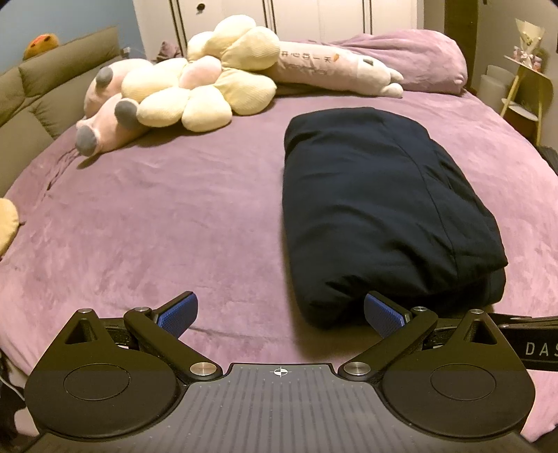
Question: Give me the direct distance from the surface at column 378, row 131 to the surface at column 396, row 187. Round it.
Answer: approximately 12 centimeters

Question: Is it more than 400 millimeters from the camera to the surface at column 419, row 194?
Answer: no

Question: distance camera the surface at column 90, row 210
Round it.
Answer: approximately 48 centimeters

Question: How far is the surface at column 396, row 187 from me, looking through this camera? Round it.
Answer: approximately 24 centimeters

